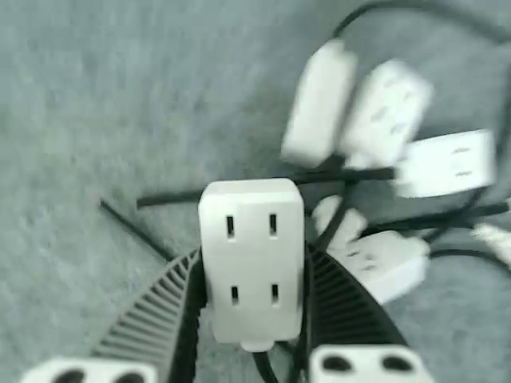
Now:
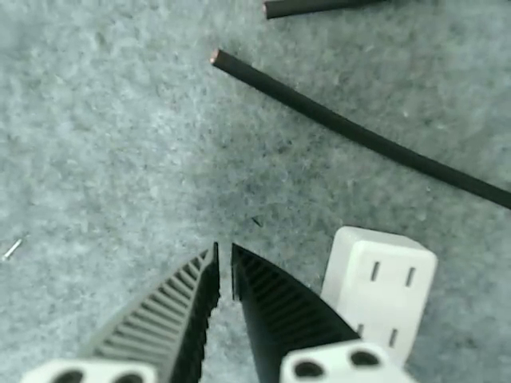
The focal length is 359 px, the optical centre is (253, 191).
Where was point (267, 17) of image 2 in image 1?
[137, 207]
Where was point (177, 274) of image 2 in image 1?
on the gripper
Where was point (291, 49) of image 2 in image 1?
[153, 225]
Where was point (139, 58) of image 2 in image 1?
[45, 226]
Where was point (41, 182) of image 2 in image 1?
out of view
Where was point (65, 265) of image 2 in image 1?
out of view
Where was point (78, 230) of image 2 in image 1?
out of view
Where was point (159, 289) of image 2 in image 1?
on the gripper
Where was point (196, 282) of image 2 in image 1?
on the gripper
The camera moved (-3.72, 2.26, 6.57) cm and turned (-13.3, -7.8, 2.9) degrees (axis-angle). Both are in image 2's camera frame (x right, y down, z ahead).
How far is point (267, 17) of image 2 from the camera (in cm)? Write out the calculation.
Same point in image 1: (137, 207)
Lens distortion: small
With the camera's turn undone = (137, 207) rotated by (13.3, 7.8, -2.9) degrees = (187, 128)
Parallax in y = 128 - 17 = 111 px
Pixels from centre = 128 - 191 = -63 px
Depth = (focal length × move down - pixels from centre × move ahead) / parallax = (359 × 2.26 - (-63) × 6.57) / 111 = (811.34 - (-413.91)) / 111 = 1225.25 / 111 = 11.0 cm
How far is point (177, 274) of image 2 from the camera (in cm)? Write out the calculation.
Same point in image 1: it moves with the camera, so can't triangulate
Depth by eye ≈ 10.5 cm
